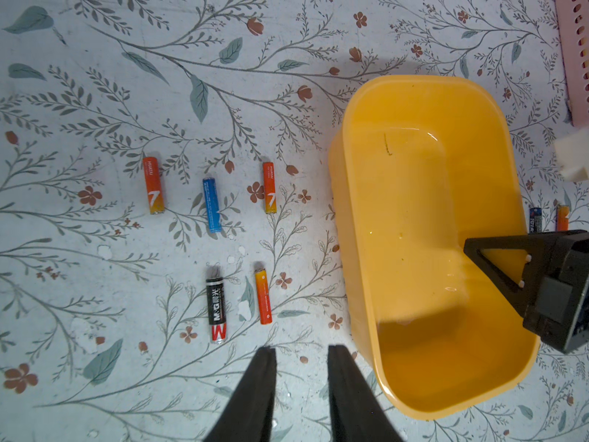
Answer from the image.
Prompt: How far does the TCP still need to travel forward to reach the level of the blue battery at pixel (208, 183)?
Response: 0.137 meters

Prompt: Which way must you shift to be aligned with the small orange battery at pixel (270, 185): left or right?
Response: left

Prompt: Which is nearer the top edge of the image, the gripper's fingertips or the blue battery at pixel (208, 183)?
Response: the blue battery at pixel (208, 183)

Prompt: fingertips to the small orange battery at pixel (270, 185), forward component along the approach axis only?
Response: 0.149 meters

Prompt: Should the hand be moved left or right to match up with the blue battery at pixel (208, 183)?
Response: left

